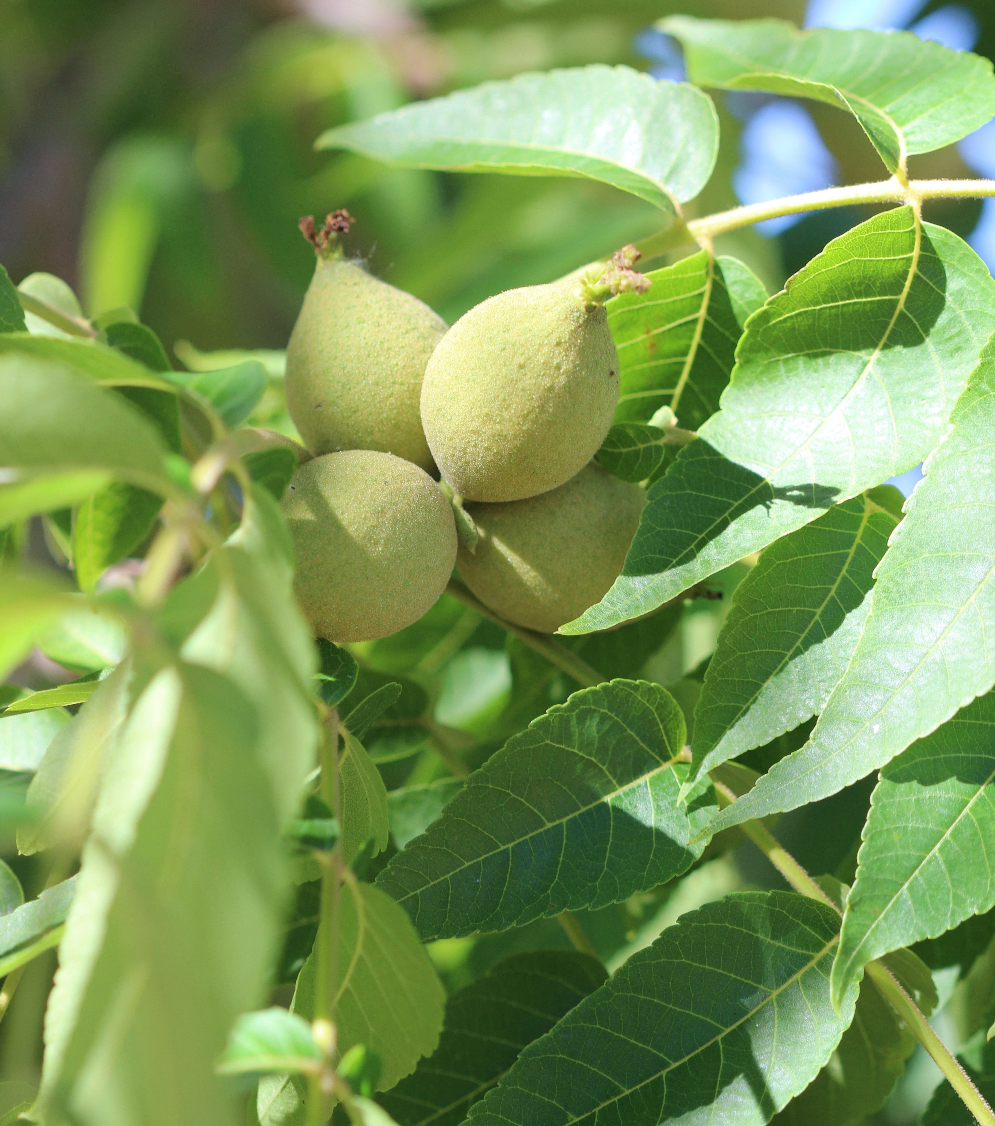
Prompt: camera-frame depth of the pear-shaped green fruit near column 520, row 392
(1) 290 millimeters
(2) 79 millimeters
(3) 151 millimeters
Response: (1) 290 millimeters

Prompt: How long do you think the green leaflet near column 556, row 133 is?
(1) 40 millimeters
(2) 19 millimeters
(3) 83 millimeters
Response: (3) 83 millimeters

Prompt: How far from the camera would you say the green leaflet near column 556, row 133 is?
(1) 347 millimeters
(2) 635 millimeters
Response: (1) 347 millimeters

